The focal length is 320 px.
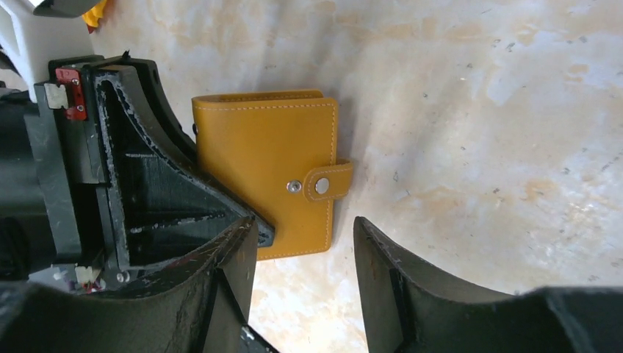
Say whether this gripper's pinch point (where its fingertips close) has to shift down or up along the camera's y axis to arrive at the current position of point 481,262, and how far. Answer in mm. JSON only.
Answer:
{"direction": "down", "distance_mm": 27}

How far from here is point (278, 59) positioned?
217 millimetres

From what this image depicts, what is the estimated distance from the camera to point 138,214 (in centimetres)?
16.0

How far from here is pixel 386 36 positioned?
7.20 inches

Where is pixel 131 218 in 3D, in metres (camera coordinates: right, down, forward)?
(-0.089, 0.020, 0.156)

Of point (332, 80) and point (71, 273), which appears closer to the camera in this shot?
point (71, 273)

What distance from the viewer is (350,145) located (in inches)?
8.02

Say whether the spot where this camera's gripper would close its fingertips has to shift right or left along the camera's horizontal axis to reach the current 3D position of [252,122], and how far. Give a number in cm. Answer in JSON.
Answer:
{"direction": "left", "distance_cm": 2.6}

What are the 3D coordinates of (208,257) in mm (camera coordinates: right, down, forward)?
(-30, 23, 93)

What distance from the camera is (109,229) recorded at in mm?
149

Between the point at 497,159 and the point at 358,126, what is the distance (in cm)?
7.9

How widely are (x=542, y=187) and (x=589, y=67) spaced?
0.193 feet

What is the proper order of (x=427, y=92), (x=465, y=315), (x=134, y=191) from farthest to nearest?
1. (x=427, y=92)
2. (x=134, y=191)
3. (x=465, y=315)

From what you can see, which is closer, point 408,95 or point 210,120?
point 210,120

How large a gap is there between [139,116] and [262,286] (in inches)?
6.72

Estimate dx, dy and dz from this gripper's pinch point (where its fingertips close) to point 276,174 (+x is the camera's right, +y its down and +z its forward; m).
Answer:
(-0.015, -0.023, 0.027)

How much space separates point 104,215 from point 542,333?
16.4 cm

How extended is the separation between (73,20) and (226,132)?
0.263ft

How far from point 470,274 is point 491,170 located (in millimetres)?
61

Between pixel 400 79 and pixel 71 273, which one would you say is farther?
pixel 400 79

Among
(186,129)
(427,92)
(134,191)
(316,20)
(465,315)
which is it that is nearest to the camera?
(465,315)

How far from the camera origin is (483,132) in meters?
0.168

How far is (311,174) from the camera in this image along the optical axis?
0.585ft

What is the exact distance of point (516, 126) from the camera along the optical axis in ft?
0.528

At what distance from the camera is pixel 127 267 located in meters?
0.159

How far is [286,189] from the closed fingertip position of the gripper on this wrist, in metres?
0.036

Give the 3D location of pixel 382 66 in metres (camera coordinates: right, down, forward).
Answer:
(0.042, -0.066, 0.186)
